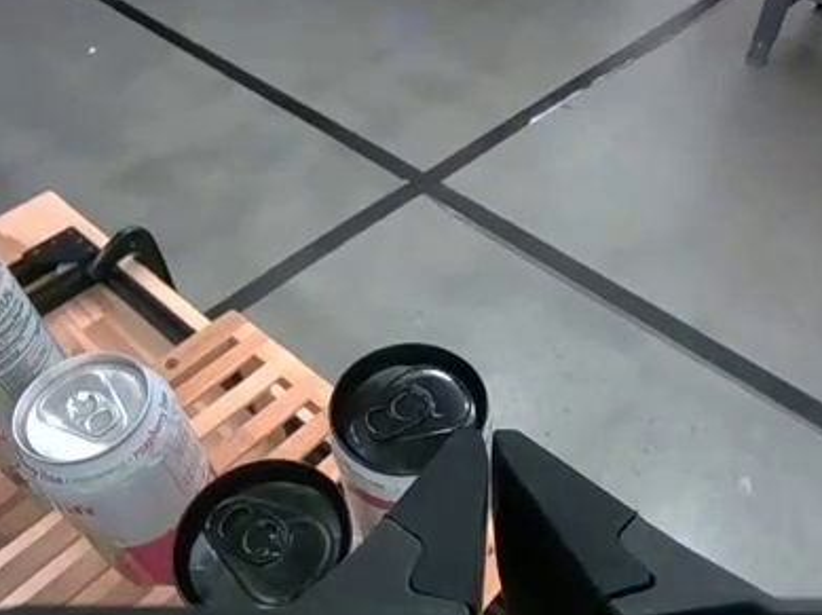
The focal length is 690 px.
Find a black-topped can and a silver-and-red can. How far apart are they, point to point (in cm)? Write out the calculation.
Black-topped can: at (411, 394), depth: about 23.7 cm
Silver-and-red can: at (102, 430), depth: about 26.7 cm
Offset in the image plane: about 12.3 cm
Depth offset = 26.7 - 23.7 = 3.0 cm
Total distance = sqrt(offset in the image plane^2 + depth offset^2) = sqrt(12.3^2 + 3.0^2) = 12.7 cm
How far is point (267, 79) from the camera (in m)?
2.576
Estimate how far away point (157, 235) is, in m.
2.028
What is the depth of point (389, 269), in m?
1.920
